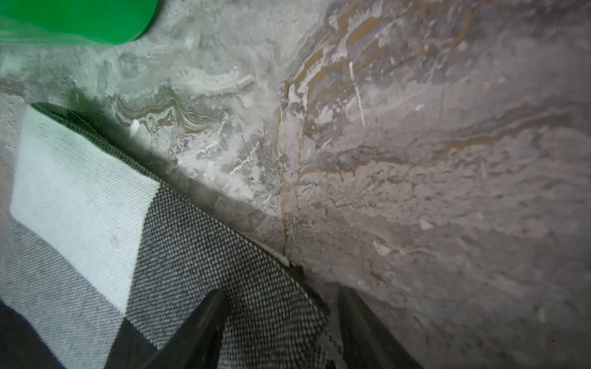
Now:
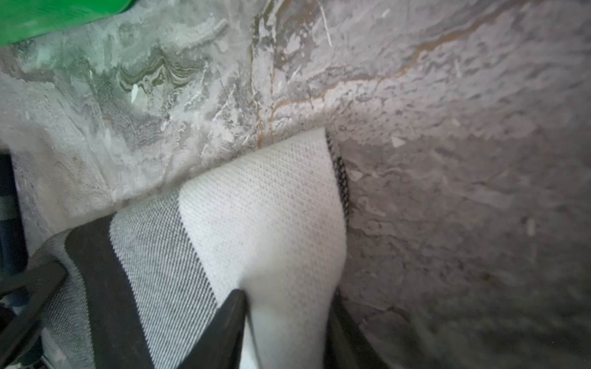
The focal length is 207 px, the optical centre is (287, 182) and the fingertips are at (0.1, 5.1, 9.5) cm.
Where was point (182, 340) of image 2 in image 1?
out of view
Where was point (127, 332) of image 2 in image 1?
out of view
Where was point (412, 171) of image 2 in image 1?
[439, 253]
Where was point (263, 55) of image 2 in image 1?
[292, 120]
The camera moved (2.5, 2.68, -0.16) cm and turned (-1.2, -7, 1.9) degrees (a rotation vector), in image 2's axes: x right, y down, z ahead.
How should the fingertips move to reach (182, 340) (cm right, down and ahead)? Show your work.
Match in image 1: out of view, so can't triangulate
Depth ≈ 11.4 cm
Right of the camera ≈ -5.8 cm
Down from the camera ≈ 8.1 cm
Offset = (right, down, depth) - fingertips = (-5.8, 8.1, 11.4) - (0.1, 5.1, 9.5) = (-5.9, 3.0, 1.9) cm
Is that point where the fingertips would close? no
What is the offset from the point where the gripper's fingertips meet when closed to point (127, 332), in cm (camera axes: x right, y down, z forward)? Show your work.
Match in image 1: out of view, so can't triangulate
Depth ≈ 13.8 cm
Right of the camera ≈ -10.7 cm
Down from the camera ≈ 9.4 cm
Offset = (right, down, depth) - fingertips = (-10.7, 9.4, 13.8) - (0.1, 5.1, 9.5) = (-10.8, 4.3, 4.3) cm
Is that point where the fingertips would close? no
